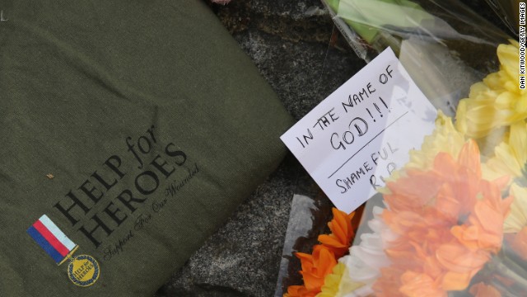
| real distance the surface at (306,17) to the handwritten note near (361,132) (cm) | 10.5 |
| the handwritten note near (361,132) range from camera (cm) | 59.9 |
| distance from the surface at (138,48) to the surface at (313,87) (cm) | 14.5 |
